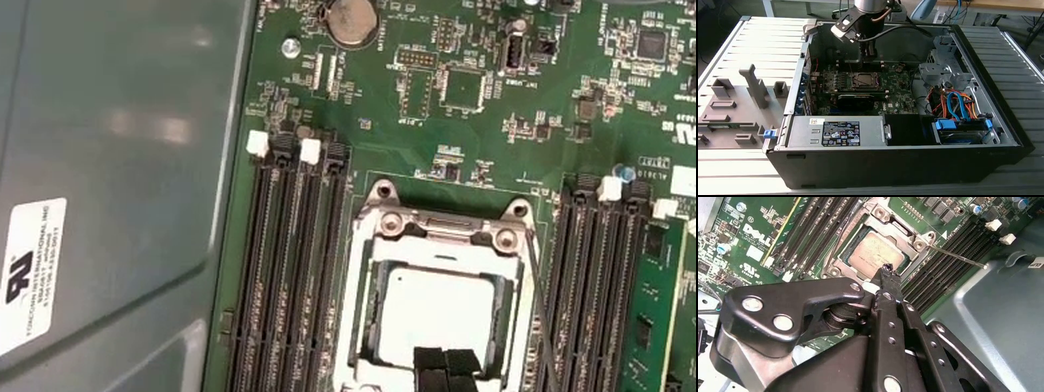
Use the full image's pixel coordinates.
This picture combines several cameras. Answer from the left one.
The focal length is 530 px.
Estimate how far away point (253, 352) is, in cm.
21.5
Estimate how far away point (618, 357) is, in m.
0.210
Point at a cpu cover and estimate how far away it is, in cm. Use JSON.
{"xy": [353, 314], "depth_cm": 21.5}
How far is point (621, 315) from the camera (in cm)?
21.2
